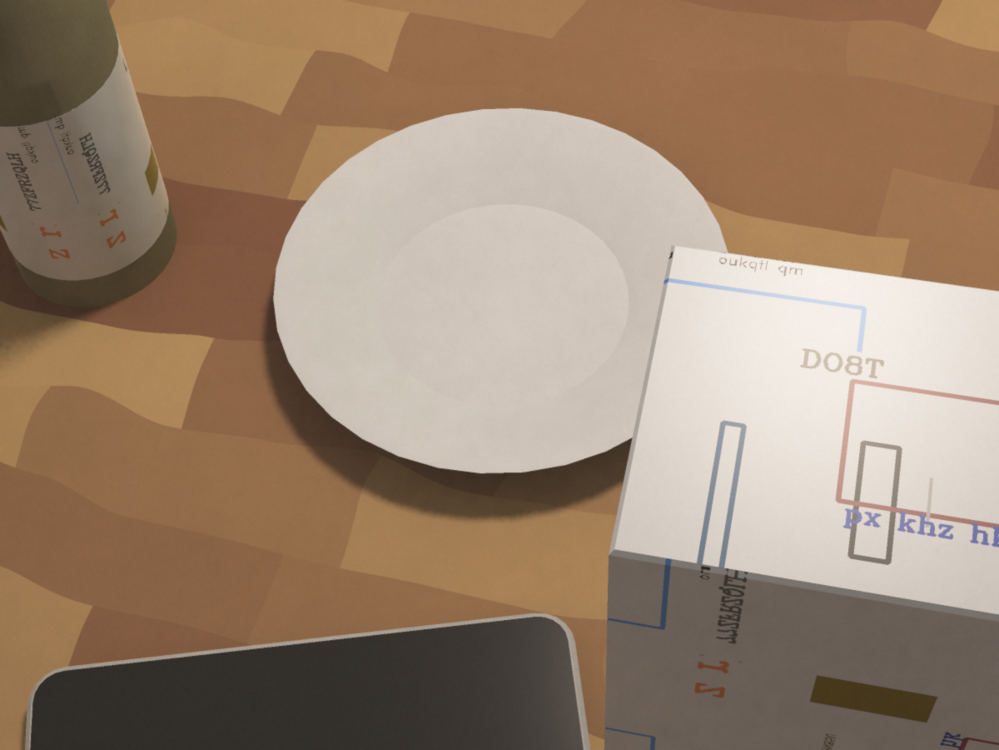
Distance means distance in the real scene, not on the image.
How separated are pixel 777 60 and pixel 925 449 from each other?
37.0 centimetres

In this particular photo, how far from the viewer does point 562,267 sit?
22.36 inches

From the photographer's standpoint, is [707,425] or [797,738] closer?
[707,425]

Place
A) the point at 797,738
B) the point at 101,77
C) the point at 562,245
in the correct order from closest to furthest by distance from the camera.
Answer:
the point at 797,738 → the point at 101,77 → the point at 562,245

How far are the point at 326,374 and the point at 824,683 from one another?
27.2cm

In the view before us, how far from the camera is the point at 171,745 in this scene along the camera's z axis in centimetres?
47.3

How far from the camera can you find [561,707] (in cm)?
47.5

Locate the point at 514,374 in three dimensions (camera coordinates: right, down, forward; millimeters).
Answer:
(5, 0, 544)

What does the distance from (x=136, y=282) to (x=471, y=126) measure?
0.417ft

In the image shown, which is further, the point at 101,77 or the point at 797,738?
the point at 101,77

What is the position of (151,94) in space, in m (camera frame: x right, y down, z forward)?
(-0.129, -0.104, 0.627)

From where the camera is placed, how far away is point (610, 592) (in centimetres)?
28.0

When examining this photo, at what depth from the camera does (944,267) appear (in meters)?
0.566

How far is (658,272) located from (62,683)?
0.748 ft

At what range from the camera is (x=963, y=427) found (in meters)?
0.279

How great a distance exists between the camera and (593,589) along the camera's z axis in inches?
19.84

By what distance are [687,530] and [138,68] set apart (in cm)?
42.4

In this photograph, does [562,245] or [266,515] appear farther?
[562,245]

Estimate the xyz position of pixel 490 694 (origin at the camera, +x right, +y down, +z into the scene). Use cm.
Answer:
(-0.2, 9.0, 47.8)

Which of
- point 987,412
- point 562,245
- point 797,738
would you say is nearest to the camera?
point 987,412

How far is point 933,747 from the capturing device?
30.3 cm

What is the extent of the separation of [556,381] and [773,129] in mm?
135

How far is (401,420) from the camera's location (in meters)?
0.525
